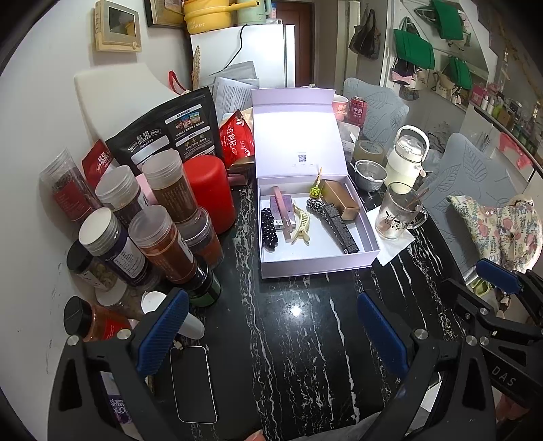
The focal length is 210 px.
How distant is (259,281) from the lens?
0.378m

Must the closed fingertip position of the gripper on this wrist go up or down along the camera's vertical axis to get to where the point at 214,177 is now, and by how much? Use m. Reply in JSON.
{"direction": "up", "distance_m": 0.125}

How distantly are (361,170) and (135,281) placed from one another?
585 millimetres

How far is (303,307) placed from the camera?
1.126 feet

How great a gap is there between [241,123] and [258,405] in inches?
23.94

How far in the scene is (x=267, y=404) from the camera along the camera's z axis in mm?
241

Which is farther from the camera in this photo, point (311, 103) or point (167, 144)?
point (311, 103)

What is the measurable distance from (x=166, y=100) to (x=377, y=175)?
64.2 centimetres

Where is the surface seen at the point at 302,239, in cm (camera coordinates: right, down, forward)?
(6.5, 2.0, 42.7)

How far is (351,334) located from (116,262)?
1.221 ft

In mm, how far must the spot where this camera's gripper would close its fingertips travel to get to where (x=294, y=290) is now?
250

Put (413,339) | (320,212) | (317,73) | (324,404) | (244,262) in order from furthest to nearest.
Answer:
(317,73) → (320,212) → (244,262) → (324,404) → (413,339)

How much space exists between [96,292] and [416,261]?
0.630 meters

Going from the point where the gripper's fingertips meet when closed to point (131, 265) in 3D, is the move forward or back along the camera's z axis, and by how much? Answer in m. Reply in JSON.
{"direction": "forward", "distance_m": 0.098}

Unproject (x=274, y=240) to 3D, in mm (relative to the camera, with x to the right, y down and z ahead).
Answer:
(8, 21, 410)

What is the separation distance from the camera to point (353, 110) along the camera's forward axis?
0.570 m

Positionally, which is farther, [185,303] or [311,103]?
[311,103]

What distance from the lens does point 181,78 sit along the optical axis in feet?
2.460

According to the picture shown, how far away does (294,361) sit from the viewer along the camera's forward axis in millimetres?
286

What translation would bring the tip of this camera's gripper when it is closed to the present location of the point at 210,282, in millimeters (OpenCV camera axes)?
(-96, 50, 186)

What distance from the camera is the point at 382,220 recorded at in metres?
0.395

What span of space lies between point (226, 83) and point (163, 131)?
0.311 m

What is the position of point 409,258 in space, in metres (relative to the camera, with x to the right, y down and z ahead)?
(0.308, 0.064, 0.387)

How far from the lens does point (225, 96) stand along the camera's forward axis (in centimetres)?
53.3

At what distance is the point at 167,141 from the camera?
0.351 metres

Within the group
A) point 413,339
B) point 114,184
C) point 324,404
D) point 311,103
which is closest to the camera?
point 413,339

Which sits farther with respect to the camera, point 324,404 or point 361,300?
point 324,404
